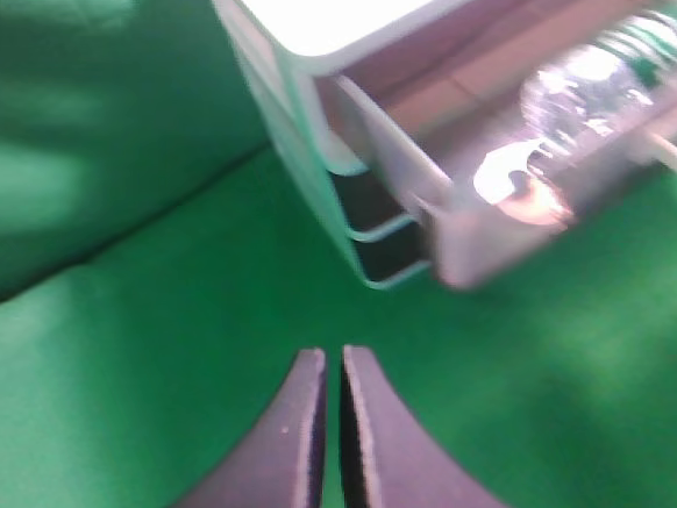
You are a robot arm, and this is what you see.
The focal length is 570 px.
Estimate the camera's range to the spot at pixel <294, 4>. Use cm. approximately 33 centimeters
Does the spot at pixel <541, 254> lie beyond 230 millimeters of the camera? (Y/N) Y
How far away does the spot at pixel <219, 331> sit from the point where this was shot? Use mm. approximately 568 millimeters
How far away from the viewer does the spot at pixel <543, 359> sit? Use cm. approximately 50 centimeters
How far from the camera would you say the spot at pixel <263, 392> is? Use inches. approximately 21 inches
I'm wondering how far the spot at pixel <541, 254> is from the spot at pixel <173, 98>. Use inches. approximately 15 inches
